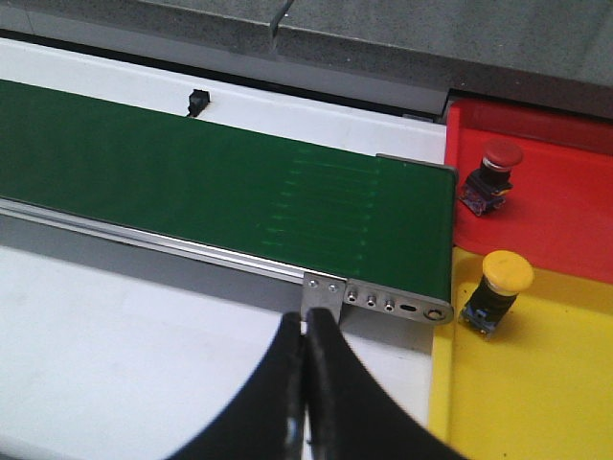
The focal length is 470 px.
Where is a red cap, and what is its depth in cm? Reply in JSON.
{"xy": [501, 152], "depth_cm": 44.9}
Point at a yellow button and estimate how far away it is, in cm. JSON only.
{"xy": [510, 273], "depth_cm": 35.5}
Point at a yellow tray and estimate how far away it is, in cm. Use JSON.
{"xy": [524, 393], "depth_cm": 37.1}
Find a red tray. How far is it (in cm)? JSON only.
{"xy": [554, 219], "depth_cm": 49.9}
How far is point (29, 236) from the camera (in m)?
0.456
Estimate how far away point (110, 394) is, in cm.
35.9
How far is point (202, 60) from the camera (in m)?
0.638
